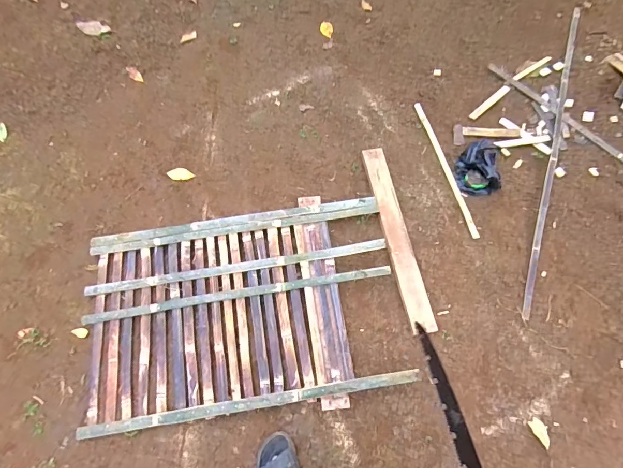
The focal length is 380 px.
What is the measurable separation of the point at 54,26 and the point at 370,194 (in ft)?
5.432

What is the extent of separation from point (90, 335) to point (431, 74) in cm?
176.3

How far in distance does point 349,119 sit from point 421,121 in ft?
1.032

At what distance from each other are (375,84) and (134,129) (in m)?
1.079

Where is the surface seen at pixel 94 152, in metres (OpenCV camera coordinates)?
(-0.880, -0.330, 1.553)

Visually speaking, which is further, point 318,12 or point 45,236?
point 318,12

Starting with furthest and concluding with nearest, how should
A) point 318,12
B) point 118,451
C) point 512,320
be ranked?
point 318,12
point 512,320
point 118,451

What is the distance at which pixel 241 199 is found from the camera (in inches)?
58.90

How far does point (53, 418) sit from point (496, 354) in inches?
55.94

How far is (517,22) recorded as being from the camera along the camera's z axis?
1955 mm

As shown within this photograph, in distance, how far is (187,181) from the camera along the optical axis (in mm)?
1525

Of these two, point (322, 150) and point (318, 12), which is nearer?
point (322, 150)

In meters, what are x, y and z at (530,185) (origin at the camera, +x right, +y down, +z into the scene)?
(0.884, -0.197, 1.546)

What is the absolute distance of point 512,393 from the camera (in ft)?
3.999

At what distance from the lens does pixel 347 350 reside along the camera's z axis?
3.995 ft

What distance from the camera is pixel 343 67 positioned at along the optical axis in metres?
1.800

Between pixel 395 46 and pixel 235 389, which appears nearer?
pixel 235 389

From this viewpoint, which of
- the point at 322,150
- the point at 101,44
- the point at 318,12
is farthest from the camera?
the point at 318,12

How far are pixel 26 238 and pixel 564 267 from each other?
1975 mm

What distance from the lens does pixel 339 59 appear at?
1.826 m

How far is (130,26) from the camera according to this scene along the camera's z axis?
1.816 m

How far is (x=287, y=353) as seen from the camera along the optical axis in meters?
1.226

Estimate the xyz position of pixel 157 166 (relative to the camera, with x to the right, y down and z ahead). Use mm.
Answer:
(-623, -270, 1546)
